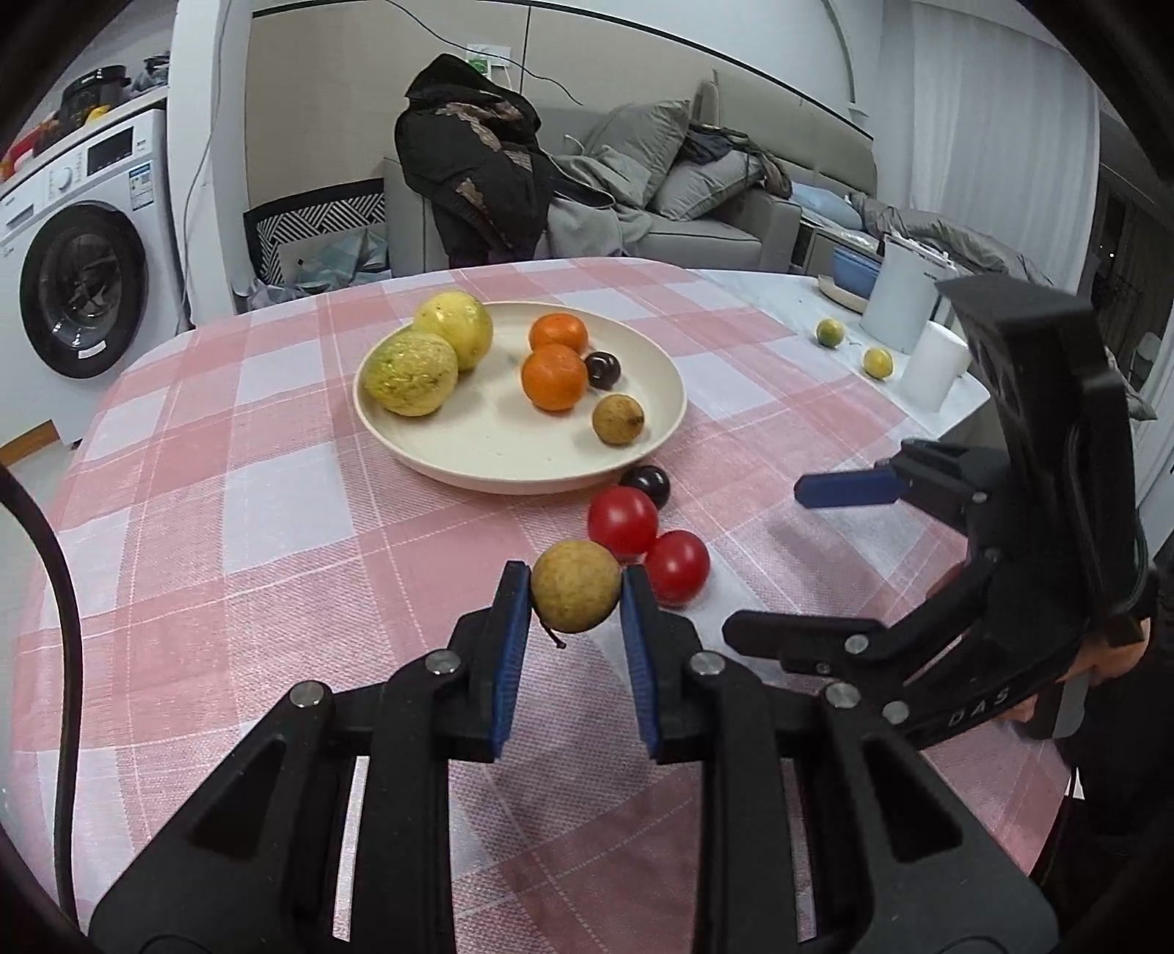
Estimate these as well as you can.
### Suppose the small brown fruit at column 617, row 419 leans over sideways onto the white kettle at column 902, row 299. Which side of the small brown fruit at column 617, row 419 should be propped, left or right, camera's view?
right

### Quick one: tapping the small brown fruit at column 617, row 419 to move it farther from the white kettle at column 902, row 299. left or right side, as seen in the image?
right

### Moving the white kettle at column 902, row 299 and the dark cherry-like fruit at column 601, row 365 only sideways so that one eclipses the other as seen from the camera, which does the eclipsing, the dark cherry-like fruit at column 601, row 365 or the white kettle at column 902, row 299?
the dark cherry-like fruit

